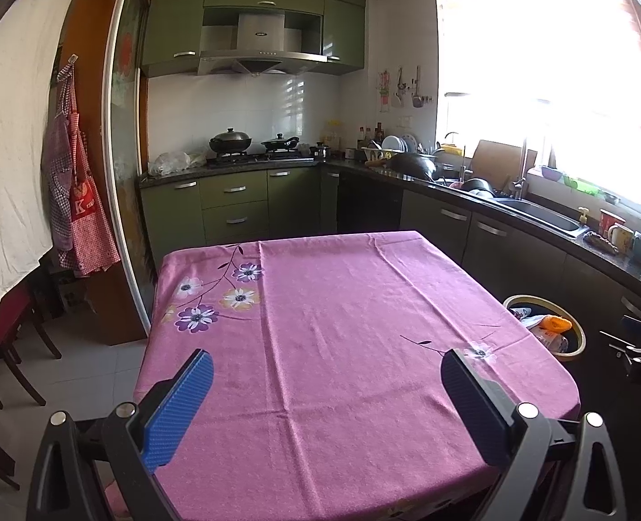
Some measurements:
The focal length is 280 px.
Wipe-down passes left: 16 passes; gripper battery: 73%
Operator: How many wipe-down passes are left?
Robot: 16 passes
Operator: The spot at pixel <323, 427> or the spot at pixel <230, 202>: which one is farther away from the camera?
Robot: spot at pixel <230, 202>
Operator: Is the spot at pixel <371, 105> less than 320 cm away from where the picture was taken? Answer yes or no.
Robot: yes
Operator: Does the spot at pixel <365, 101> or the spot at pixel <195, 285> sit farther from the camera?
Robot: spot at pixel <365, 101>
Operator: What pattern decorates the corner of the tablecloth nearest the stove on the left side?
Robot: Flowers on thin stems
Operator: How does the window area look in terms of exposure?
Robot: It is overexposed and looks almost entirely white.
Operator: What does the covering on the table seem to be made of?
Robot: Fabric
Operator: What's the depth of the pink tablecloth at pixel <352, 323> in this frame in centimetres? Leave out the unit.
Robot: 40
